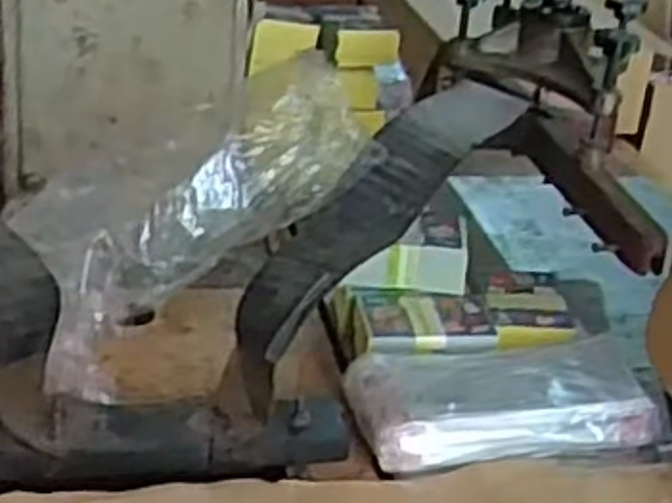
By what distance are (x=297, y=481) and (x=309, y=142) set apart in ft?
0.684

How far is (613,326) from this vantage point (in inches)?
34.58

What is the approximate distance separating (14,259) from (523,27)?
47.9 centimetres

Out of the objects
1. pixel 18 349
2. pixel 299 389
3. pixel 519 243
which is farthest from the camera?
pixel 519 243

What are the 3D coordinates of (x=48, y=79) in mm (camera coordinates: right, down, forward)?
(-205, -124, 828)

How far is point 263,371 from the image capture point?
26.99 inches

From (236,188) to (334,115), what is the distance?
7.7cm

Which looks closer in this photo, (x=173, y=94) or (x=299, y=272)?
(x=299, y=272)

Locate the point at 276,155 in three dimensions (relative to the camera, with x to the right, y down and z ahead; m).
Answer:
(-0.036, -0.059, 0.695)

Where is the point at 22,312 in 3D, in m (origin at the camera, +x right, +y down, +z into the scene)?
(-0.180, 0.035, 0.663)

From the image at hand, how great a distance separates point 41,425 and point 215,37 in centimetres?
32.2

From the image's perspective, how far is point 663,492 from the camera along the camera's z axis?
679 mm

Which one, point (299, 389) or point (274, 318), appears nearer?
point (274, 318)

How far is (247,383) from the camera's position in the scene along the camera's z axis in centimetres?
69.5

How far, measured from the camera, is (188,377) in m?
0.765

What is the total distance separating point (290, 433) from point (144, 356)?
5.73 inches

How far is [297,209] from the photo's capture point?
0.747 m

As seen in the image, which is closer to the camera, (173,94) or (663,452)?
(663,452)

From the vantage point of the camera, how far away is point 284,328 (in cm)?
68.4

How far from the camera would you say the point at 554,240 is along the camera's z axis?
1.020 m

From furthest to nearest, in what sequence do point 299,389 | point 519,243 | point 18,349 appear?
point 519,243
point 299,389
point 18,349

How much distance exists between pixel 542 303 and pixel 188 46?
32.2 centimetres

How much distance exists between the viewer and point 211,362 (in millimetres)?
778
